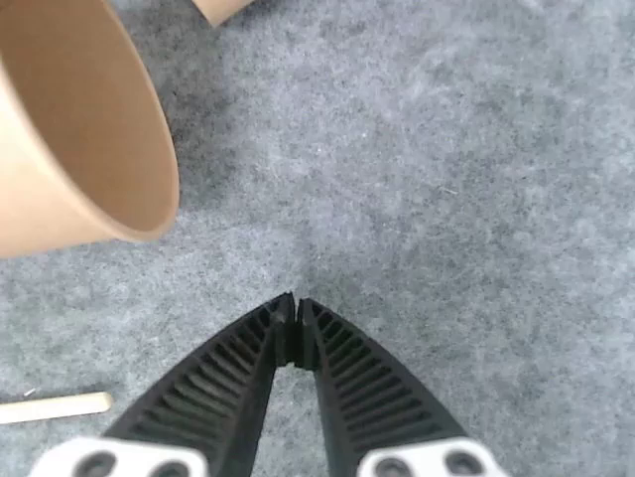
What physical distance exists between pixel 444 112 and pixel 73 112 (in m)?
0.11

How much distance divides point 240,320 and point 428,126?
0.275ft

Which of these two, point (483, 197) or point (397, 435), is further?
point (483, 197)

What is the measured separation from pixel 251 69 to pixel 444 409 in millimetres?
117

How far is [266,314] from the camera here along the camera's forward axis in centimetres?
12.3

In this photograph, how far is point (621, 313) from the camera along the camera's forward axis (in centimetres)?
13.8

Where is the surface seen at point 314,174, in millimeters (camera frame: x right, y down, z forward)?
(-4, -21, 143)

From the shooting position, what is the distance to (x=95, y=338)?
139 millimetres

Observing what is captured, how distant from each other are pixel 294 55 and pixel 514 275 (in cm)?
10.0

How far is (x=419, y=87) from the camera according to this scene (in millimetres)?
145

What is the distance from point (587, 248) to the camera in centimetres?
13.9

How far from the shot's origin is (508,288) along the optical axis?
0.14 m

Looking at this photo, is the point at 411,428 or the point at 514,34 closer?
the point at 411,428

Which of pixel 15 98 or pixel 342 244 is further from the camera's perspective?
pixel 342 244

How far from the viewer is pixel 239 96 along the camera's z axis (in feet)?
0.48

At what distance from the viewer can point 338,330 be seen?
0.386 ft

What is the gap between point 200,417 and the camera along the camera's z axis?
0.280 ft

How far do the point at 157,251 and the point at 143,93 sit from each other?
0.159 feet

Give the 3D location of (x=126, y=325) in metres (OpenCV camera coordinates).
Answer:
(-0.062, 0.027, 0.139)

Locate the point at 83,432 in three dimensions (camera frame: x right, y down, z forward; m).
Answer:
(-0.074, 0.059, 0.136)
